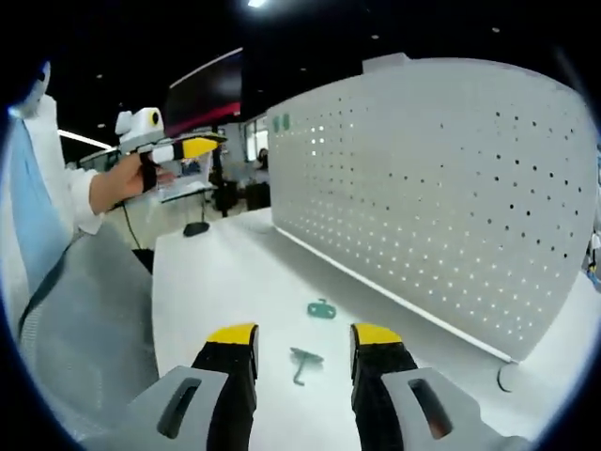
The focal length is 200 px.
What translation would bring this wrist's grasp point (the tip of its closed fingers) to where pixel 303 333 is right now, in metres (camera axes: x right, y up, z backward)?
(-0.011, -0.086, -0.128)

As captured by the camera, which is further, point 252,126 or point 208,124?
point 252,126

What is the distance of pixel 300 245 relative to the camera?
1.680 ft

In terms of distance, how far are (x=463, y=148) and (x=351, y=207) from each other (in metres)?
0.216

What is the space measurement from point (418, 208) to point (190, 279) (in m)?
0.441

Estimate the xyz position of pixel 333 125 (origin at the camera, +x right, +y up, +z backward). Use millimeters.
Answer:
(54, 195, -322)

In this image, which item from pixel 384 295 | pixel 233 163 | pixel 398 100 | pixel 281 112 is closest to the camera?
pixel 398 100

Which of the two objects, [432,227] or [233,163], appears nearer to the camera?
[432,227]

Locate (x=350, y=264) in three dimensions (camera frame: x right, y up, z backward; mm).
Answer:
(93, -63, -383)

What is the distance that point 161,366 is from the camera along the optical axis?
171 mm

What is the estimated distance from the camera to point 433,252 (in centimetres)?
23.3

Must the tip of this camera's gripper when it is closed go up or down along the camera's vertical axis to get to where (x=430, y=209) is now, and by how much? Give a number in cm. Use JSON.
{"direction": "up", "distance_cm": 8.6}

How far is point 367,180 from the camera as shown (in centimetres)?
30.1

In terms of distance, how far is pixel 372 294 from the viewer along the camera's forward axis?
326 millimetres

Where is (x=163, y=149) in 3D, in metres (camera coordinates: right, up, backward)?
(-0.200, 0.119, -0.215)

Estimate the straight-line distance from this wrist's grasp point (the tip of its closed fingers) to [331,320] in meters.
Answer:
0.170

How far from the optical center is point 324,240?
0.433 meters

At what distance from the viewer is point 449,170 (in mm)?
187

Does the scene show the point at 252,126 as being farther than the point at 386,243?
Yes

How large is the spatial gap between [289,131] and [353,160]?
20.9 cm

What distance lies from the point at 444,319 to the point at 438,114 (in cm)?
29.1

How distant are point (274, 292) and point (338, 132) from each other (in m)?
0.308

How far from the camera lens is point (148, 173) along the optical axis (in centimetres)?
25.5

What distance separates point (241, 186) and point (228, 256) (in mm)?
4677

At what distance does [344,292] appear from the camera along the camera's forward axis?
336 millimetres

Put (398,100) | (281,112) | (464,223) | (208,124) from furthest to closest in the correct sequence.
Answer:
(208,124)
(281,112)
(398,100)
(464,223)

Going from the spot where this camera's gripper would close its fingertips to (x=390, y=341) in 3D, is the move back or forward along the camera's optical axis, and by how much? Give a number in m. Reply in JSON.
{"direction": "back", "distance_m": 0.048}
